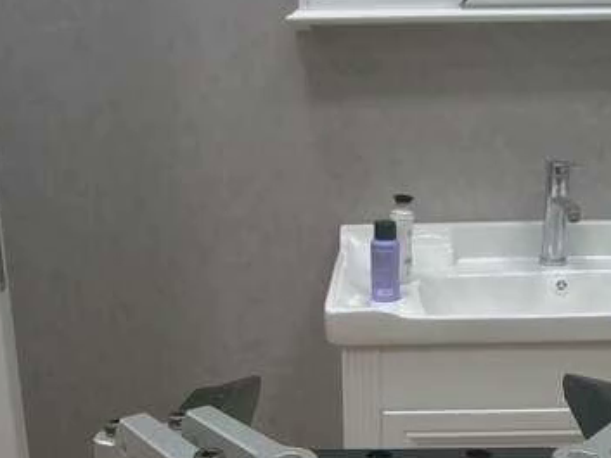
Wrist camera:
Of the spot at (357, 407) and the spot at (473, 232), which has the smaller depth?
A: the spot at (473, 232) B: the spot at (357, 407)
=> B
What distance is the spot at (184, 329) from the camera at?
A: 2.8 feet B: 4.6 feet
=> B
Please tell me the depth of the spot at (546, 287) as seen from the camera.
A: 6.5 feet B: 3.8 feet C: 11.1 feet
=> B
